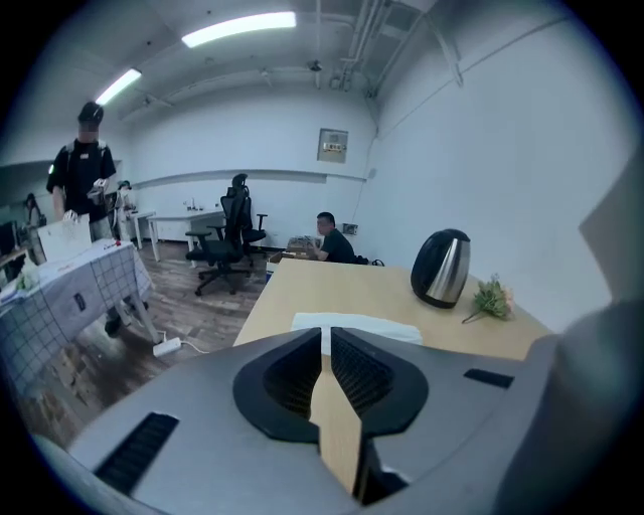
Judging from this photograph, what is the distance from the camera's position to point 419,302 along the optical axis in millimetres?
388

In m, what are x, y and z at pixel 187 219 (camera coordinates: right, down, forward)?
(-1.804, -0.440, 1.580)

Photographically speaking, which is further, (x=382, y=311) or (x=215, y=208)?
(x=215, y=208)

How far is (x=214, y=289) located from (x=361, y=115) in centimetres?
325.8

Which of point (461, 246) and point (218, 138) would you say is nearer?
point (461, 246)

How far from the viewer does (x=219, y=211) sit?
85.45 inches

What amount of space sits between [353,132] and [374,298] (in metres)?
2.670

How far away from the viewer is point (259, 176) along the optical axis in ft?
7.525

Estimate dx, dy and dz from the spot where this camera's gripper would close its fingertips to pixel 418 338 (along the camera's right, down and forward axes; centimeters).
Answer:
(13.8, 8.0, 8.8)

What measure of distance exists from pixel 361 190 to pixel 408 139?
1.158 meters

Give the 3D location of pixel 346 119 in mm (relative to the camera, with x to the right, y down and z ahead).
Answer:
(352, -2164, 1971)

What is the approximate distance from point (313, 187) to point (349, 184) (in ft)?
1.959

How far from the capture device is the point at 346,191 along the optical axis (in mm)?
2387

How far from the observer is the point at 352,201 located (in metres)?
2.444

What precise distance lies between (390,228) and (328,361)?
1.715m

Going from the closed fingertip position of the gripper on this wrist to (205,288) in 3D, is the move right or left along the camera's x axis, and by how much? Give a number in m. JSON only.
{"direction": "left", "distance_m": 1.337}

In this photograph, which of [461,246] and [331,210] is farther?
[331,210]

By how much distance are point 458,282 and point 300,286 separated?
1.483ft

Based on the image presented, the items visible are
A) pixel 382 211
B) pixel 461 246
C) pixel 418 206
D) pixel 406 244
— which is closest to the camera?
pixel 461 246

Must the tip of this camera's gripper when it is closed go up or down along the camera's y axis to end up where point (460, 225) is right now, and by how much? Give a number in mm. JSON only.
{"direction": "up", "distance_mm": 223}

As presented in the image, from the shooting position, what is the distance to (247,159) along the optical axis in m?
2.132

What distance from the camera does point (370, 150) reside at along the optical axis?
213.5 cm

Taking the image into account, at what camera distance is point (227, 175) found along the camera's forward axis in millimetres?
2229

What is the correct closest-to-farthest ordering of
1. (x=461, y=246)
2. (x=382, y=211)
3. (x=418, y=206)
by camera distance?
(x=461, y=246)
(x=418, y=206)
(x=382, y=211)

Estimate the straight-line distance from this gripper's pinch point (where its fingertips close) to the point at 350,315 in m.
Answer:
0.139

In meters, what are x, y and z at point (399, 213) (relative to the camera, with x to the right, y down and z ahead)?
(0.795, -0.418, 1.489)

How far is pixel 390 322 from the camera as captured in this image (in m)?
0.226
